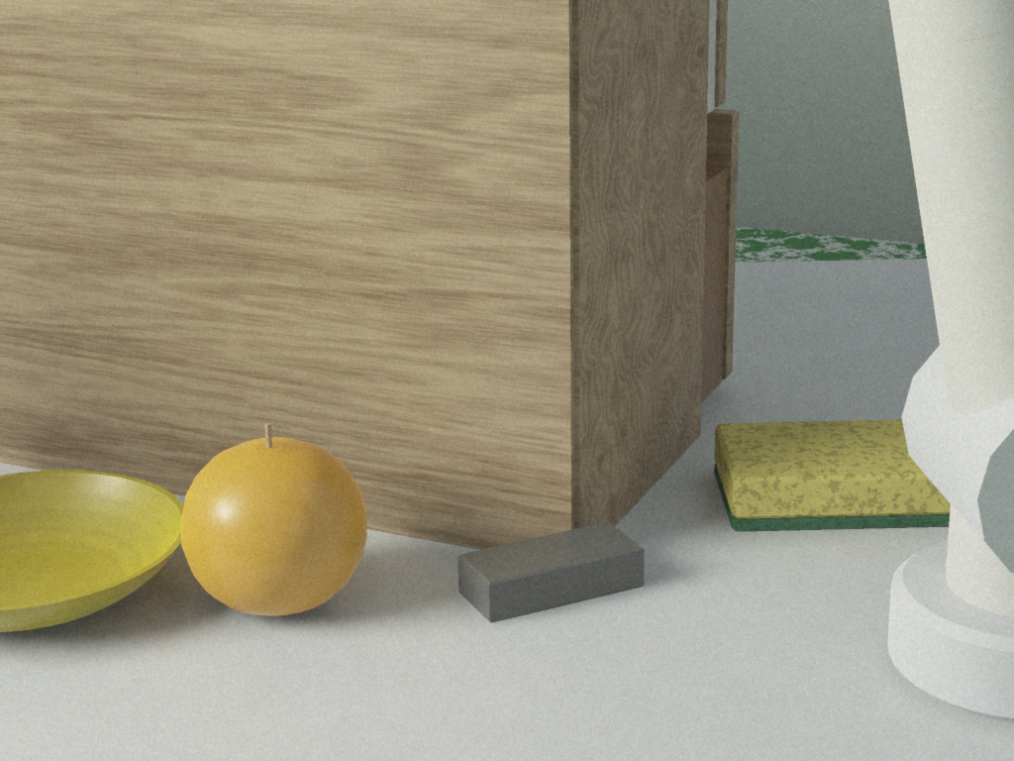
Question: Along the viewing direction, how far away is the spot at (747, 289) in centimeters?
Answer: 119.1

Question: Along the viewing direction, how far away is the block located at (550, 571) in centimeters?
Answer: 76.8

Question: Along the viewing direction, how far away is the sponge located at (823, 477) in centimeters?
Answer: 83.6

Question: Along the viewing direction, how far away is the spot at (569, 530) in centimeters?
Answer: 80.3

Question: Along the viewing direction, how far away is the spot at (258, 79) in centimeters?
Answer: 79.9

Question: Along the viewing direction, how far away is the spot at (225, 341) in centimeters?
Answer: 85.3

